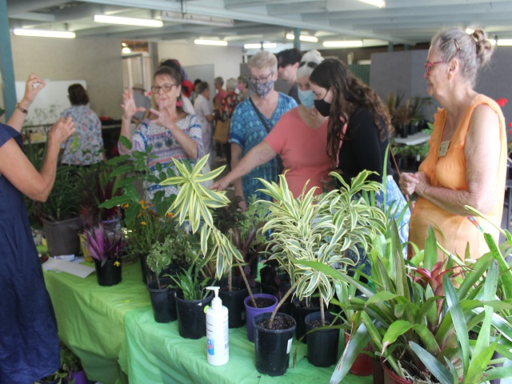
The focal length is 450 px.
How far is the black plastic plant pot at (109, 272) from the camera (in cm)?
202.3
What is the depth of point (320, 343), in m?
1.357
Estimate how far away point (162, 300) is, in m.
1.674
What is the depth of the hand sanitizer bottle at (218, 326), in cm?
137.7
